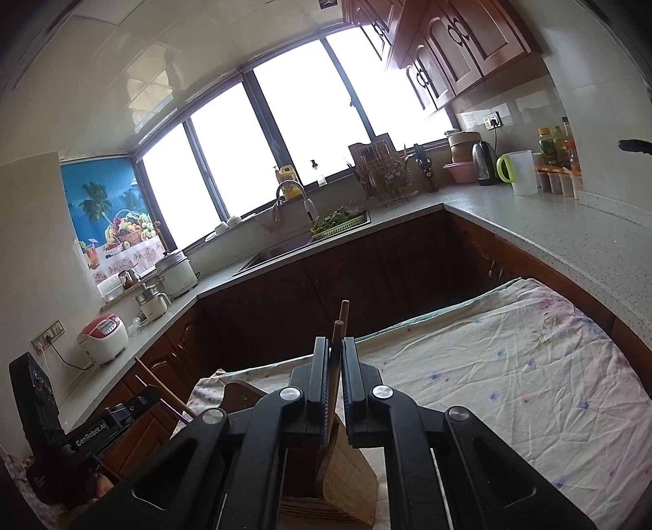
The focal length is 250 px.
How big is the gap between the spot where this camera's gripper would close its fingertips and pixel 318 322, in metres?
1.227

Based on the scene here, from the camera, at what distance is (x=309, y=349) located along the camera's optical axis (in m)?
1.422

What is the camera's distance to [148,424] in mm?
743

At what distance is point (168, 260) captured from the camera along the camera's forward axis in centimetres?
153.1

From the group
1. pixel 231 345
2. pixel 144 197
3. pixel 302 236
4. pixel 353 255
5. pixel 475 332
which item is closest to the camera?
pixel 475 332

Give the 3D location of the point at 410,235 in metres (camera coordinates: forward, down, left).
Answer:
(1.088, -0.200, -0.361)

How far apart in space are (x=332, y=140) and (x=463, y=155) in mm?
930

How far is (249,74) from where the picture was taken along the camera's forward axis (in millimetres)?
1423

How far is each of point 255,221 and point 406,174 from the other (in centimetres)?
107.0

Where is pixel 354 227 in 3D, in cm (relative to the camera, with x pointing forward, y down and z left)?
(117.5, -24.7, -10.9)

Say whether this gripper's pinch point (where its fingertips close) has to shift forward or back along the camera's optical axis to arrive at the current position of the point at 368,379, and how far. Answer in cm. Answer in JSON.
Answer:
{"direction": "back", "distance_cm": 4.1}

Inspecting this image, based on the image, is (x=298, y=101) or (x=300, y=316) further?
(x=298, y=101)

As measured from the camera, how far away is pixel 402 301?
48.72 inches

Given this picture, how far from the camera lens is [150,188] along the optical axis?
1.831 meters

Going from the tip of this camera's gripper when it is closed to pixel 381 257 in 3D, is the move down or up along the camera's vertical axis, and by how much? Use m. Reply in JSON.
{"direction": "up", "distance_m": 0.140}

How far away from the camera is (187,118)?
157.6cm

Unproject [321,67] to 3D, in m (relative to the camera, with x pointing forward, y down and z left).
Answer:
(1.392, -1.608, 0.073)

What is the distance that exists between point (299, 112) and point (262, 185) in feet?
2.103

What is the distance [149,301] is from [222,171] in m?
1.192

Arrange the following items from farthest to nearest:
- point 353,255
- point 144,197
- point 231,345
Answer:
point 144,197
point 231,345
point 353,255

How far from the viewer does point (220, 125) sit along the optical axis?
1.637 m

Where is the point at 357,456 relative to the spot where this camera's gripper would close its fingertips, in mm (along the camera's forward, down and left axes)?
(46, 114, -21)

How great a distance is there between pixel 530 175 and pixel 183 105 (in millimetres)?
2469

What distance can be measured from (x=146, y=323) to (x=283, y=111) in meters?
1.772

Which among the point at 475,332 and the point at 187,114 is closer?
the point at 475,332

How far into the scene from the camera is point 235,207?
1909 mm

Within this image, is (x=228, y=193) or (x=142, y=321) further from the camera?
(x=228, y=193)
